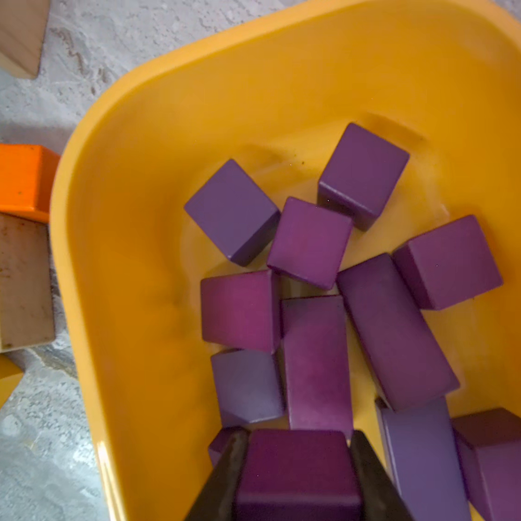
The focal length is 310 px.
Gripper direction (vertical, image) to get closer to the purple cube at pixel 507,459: down.
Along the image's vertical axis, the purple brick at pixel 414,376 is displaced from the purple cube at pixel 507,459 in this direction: up.
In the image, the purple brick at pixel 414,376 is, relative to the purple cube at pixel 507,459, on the left.
